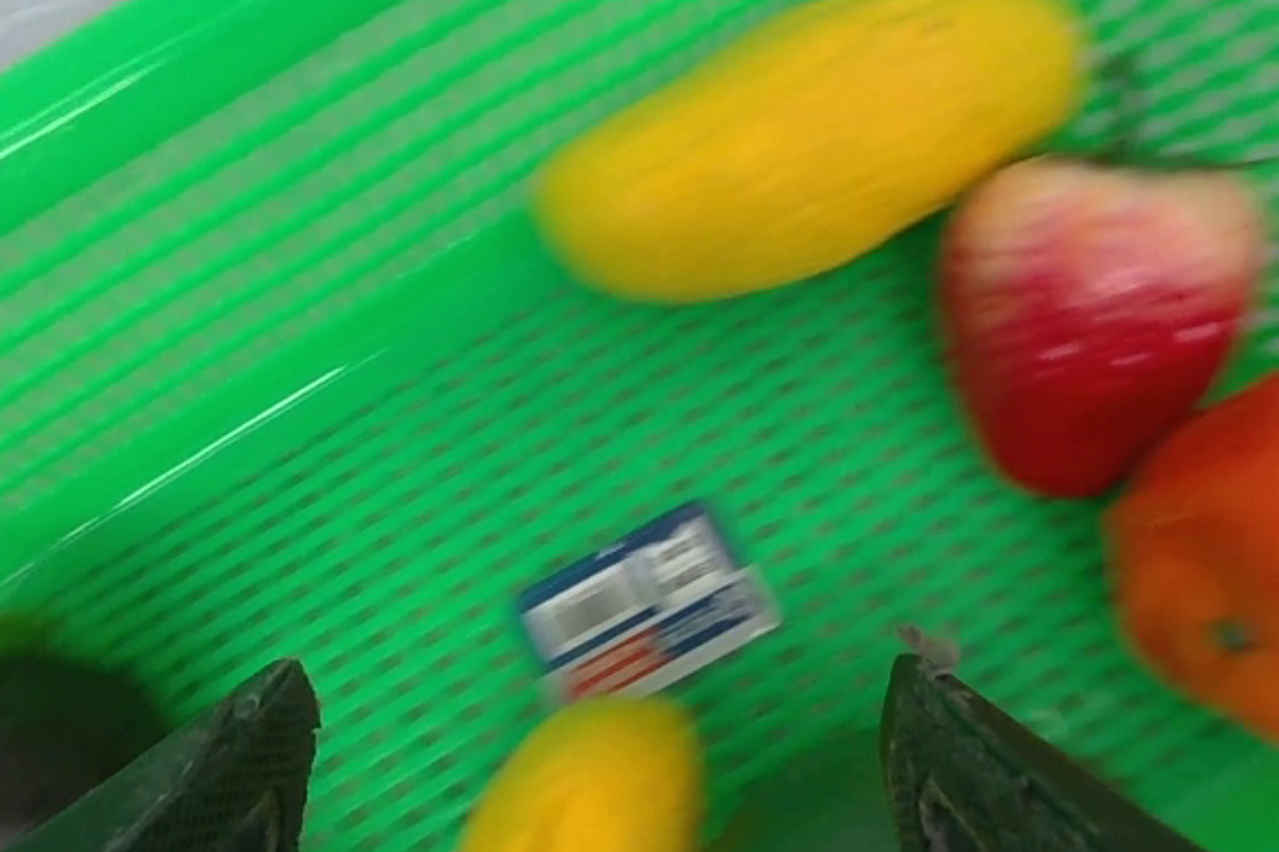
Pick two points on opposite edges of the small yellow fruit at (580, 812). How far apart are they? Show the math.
Real size ≈ 4.2 cm
Edges: (476, 812), (696, 812)
Apparent size = 696 - 476 = 220 px
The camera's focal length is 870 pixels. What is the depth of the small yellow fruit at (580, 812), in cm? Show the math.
Distance = focal length · real size / apparent size = 870 · 4.2 / 220 = 16.6 cm
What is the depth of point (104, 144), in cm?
15.0
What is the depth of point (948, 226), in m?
0.189
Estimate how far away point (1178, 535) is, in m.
0.155
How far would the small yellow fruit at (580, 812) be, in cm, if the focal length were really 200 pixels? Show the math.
Distance = focal length · real size / apparent size = 200 · 4.2 / 220 = 3.8 cm
